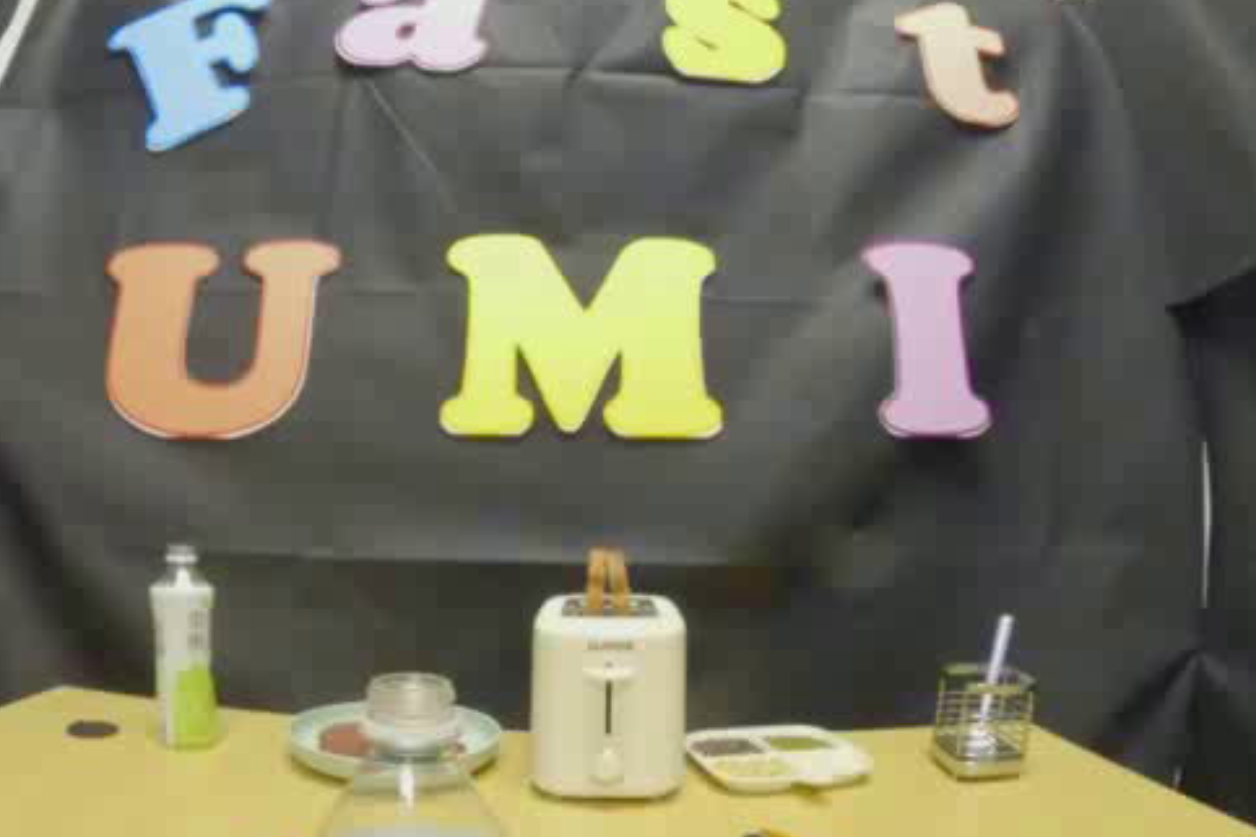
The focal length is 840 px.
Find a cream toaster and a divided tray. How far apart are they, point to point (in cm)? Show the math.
Cream toaster: at (607, 692), depth ≈ 64.2 cm
Divided tray: at (781, 757), depth ≈ 69.2 cm
Offset in the image plane ≈ 18.1 cm
Depth offset = 69.2 - 64.2 = 5.0 cm
Total distance = √(offset in the image plane² + depth offset²) = √(18.1² + 5.0²) = 18.8 cm
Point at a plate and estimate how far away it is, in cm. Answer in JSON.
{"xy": [331, 744], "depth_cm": 70.3}
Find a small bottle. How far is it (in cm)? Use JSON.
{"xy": [185, 648], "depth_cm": 69.1}
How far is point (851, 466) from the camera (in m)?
0.991
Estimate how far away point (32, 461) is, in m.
0.891
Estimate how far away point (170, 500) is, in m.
0.937
